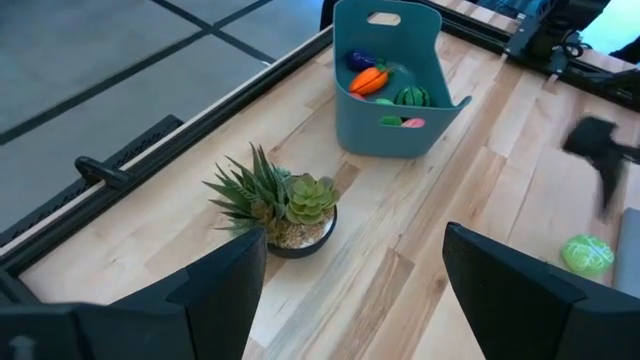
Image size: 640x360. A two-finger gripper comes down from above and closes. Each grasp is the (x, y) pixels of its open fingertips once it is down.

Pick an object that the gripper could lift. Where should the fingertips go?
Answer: [[557, 236], [601, 285]]

